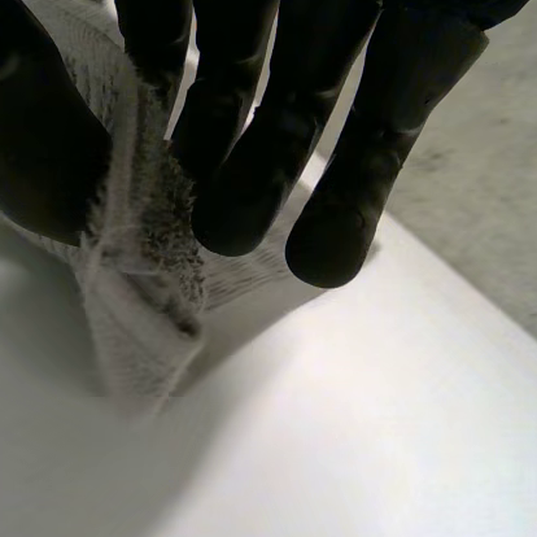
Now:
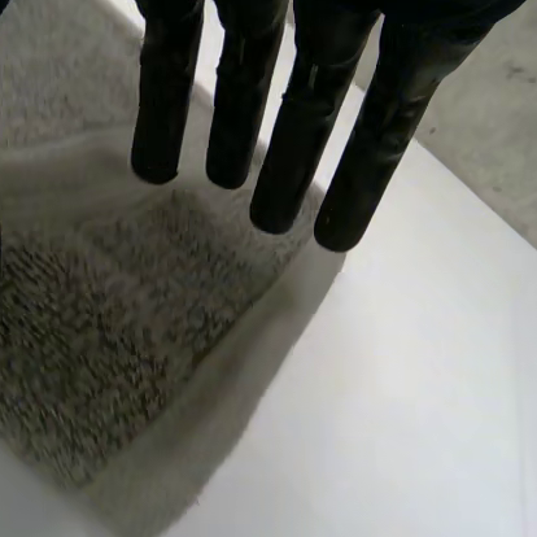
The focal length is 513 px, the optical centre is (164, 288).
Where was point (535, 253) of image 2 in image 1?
out of view
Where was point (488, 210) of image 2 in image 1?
out of view
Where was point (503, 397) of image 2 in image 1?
out of view
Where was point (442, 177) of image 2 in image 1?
out of view
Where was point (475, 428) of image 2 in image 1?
out of view
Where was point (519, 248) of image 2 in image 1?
out of view
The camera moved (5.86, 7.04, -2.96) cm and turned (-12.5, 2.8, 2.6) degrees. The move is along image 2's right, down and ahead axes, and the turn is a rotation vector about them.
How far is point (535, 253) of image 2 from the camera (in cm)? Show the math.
Match in image 1: out of view, so can't triangulate
Depth ~ 53.7 cm
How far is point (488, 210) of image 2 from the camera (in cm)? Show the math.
Match in image 1: out of view, so can't triangulate
Depth ~ 55.0 cm
